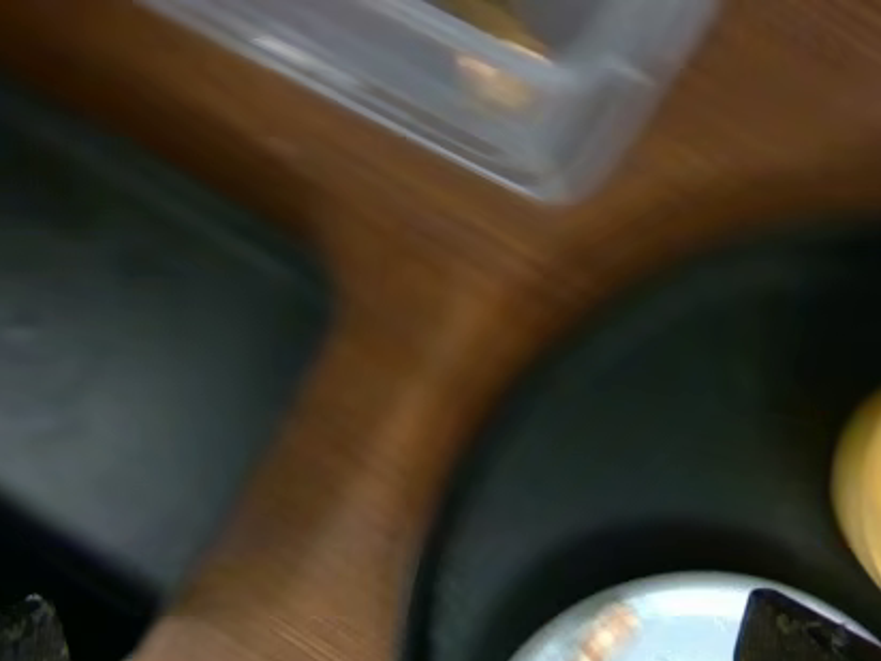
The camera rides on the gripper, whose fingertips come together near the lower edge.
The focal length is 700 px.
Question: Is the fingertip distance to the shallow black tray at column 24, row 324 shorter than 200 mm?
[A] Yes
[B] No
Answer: B

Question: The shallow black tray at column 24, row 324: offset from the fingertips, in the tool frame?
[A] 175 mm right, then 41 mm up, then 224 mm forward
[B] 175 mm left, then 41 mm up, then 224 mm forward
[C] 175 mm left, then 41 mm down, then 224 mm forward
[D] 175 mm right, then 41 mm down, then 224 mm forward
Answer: C

